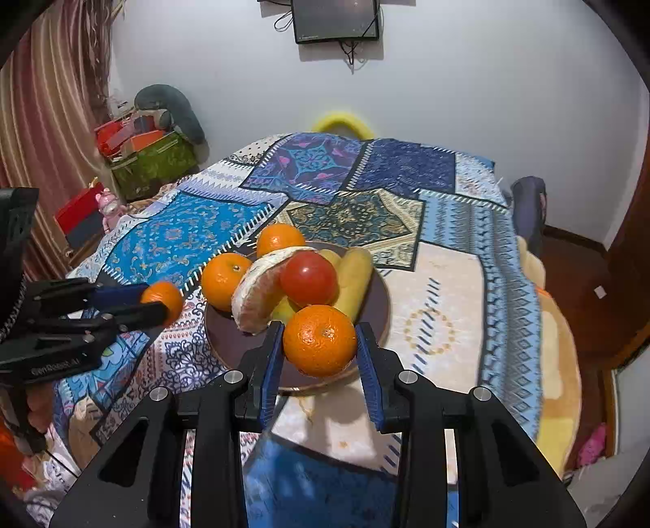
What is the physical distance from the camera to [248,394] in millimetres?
72

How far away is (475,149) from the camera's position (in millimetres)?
1003

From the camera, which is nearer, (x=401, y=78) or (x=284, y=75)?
(x=401, y=78)

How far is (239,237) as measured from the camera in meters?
0.361

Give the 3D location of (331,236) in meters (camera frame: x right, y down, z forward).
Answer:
(0.020, -0.046, 0.360)

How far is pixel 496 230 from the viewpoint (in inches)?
13.20

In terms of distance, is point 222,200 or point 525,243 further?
point 222,200

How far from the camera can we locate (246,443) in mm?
168

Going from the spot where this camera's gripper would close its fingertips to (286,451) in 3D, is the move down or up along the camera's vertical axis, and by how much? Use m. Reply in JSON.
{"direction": "down", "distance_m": 0.112}

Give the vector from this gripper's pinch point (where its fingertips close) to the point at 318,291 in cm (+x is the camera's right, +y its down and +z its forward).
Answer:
(0.0, -1.9, 7.2)

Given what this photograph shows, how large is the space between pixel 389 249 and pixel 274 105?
1.244 metres

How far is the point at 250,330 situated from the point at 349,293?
10.3cm

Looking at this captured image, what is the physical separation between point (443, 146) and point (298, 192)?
1034 mm

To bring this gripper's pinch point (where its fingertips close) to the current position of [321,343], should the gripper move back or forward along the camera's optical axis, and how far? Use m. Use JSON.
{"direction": "back", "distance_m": 0.029}

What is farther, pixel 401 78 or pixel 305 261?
pixel 401 78

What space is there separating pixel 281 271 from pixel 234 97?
143.1 cm

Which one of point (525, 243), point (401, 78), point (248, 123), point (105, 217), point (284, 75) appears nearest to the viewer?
point (525, 243)

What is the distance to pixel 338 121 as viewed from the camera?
111.9 cm

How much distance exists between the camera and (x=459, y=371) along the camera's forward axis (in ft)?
0.645

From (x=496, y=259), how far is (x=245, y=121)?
1.448 meters

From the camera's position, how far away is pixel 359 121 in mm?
1112

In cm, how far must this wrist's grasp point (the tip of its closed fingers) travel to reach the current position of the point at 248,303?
10.9

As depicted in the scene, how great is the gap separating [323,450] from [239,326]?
136 millimetres

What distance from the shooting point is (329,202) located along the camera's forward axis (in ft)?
1.425

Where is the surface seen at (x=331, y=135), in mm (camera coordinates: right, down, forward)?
(36, -340, 575)

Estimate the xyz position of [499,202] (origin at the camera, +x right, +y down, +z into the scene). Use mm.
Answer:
(334, -124, 362)

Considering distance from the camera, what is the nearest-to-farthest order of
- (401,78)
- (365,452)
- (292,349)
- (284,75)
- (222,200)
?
1. (292,349)
2. (365,452)
3. (222,200)
4. (401,78)
5. (284,75)
